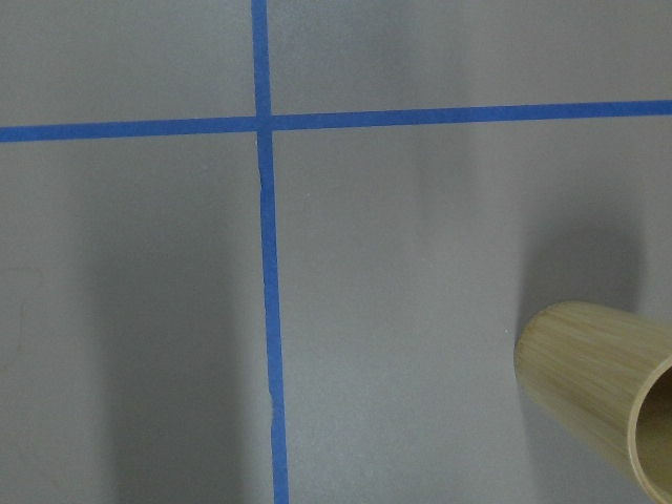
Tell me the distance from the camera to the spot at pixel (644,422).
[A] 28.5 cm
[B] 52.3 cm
A
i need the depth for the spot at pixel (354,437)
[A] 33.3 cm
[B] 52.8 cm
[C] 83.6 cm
A
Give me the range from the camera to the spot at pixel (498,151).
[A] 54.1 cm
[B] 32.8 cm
B
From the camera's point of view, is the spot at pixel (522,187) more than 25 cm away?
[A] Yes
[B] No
A
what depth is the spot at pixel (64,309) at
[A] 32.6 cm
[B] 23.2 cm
A
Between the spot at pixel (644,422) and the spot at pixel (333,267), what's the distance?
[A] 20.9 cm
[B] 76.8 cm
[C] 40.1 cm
A
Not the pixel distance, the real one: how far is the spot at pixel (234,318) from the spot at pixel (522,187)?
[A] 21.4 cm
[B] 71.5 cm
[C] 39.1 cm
A
